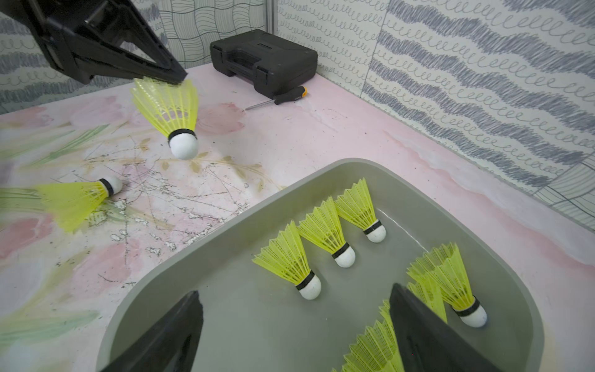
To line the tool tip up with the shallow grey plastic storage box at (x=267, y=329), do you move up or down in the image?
Down
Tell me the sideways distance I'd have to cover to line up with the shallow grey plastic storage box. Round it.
Left: 3 centimetres
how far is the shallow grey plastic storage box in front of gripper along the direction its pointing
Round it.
~7 centimetres
